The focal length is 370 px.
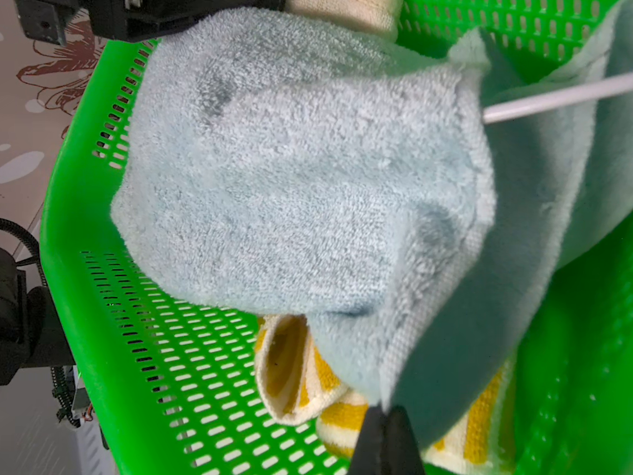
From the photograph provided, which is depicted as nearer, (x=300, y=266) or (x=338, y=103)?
(x=338, y=103)

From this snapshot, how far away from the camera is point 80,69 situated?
553 mm

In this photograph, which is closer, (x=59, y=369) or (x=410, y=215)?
(x=410, y=215)

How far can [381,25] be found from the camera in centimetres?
19.4

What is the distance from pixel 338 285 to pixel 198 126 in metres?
0.086

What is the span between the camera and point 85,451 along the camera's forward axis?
402 mm

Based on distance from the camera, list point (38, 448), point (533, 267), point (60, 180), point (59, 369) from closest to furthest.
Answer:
point (533, 267) < point (60, 180) < point (59, 369) < point (38, 448)

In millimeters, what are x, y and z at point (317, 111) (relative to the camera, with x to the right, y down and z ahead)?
(1, -39, 123)

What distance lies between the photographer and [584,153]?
0.317 feet

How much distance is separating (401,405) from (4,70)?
0.628 meters

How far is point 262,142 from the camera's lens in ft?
0.461

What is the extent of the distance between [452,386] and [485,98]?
0.244 feet

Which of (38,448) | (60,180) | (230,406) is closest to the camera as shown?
(230,406)

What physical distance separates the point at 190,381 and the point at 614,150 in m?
0.209

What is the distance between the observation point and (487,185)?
3.76 inches

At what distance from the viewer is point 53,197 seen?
0.312 metres

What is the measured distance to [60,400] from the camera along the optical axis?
1.473ft

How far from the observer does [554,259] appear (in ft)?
0.331

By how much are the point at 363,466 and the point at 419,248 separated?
50mm

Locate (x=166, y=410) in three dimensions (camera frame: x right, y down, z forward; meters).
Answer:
(-0.066, 0.074, 0.194)

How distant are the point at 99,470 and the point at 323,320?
1.132 feet

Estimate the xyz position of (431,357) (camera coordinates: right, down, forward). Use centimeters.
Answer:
(3.0, 2.8, 9.4)

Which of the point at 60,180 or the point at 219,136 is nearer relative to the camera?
the point at 219,136
